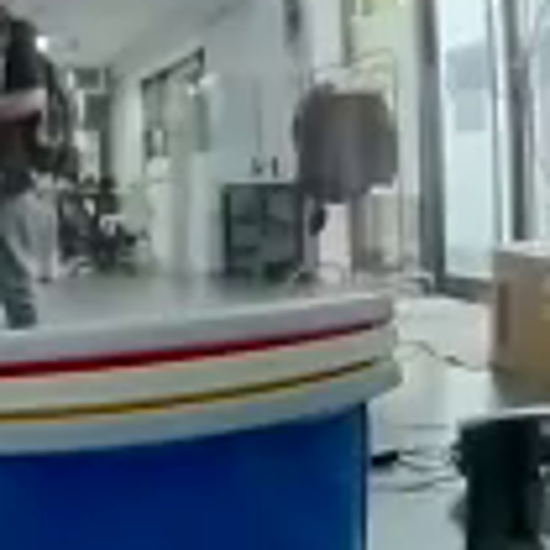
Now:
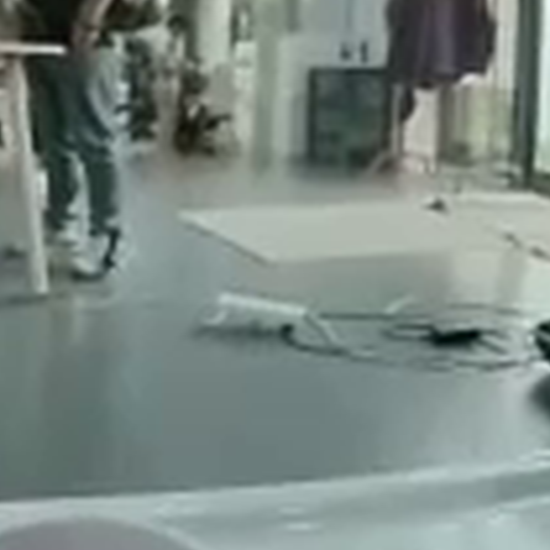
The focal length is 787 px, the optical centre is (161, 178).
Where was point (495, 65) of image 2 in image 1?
[400, 175]
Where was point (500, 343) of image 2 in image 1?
[421, 461]
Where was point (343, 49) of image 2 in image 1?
[253, 166]
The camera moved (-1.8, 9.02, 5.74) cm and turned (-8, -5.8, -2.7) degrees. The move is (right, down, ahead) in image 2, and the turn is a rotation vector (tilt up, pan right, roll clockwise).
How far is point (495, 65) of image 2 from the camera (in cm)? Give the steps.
In image 1: (400, 175)
Lens distortion: too large to triangulate
Depth ~ 456.9 cm
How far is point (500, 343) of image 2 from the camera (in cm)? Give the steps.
In image 1: (421, 461)
Lens distortion: too large to triangulate
Depth ~ 195.5 cm
